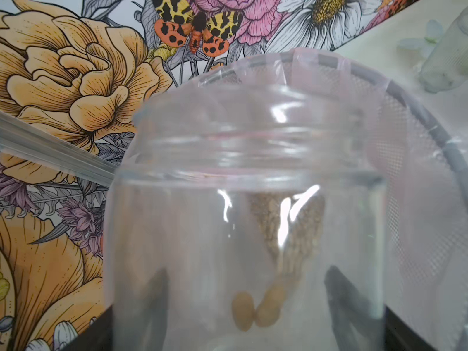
Looking at this frame, how far are the fingertips from the wallpaper @ (72, 61)? Round it. Say it as you would aloud.

thirty-nine centimetres

